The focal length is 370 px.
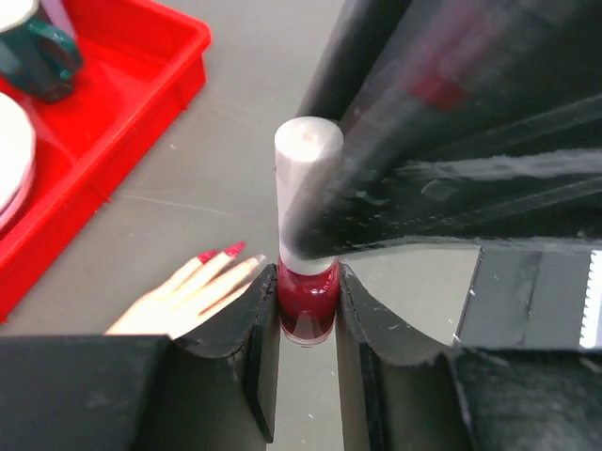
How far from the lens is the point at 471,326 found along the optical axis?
1.204 ft

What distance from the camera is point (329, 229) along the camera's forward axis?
7.5 cm

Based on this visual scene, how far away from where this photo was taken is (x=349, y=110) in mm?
79

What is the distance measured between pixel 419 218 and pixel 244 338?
44 millimetres

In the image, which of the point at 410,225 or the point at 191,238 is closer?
the point at 410,225

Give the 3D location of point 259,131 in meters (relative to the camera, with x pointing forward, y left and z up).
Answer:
(0.453, 0.058, 0.117)

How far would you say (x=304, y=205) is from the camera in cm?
8.2

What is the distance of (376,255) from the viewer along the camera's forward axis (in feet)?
1.303

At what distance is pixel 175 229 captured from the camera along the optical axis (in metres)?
0.395

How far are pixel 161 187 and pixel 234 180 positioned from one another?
3.25 inches

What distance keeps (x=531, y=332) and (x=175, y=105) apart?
46.0 centimetres

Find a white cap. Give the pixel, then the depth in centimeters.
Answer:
[306,179], 7.7 centimeters

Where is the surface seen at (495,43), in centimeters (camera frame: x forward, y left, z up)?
(4.1, -2.2, 2.1)

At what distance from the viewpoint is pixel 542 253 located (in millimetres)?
400

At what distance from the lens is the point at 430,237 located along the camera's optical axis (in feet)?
0.245

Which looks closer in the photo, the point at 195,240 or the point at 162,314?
the point at 162,314

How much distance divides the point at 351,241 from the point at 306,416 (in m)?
0.304

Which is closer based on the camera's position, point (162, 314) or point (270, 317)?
point (270, 317)
